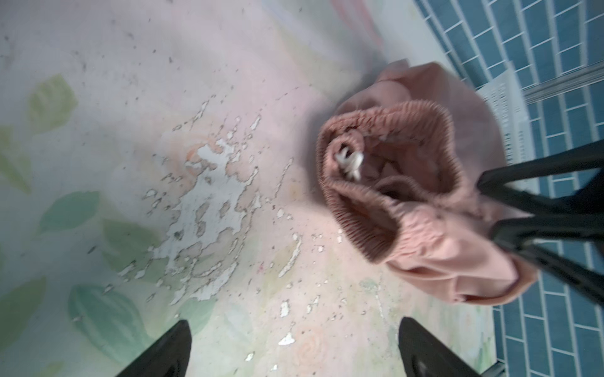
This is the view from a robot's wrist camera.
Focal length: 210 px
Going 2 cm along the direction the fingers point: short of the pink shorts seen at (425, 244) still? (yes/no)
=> yes
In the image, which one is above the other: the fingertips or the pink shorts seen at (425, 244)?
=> the pink shorts seen at (425, 244)
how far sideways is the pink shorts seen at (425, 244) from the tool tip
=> 9.3 cm to the right
